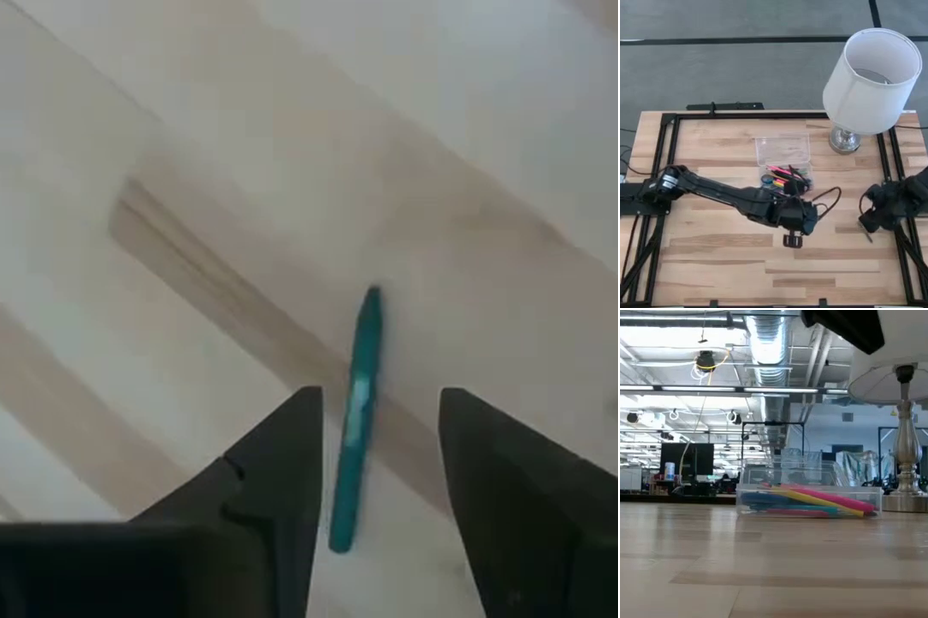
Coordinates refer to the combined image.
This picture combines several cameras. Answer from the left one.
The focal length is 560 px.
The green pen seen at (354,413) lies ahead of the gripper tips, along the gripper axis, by 2.2 inches.
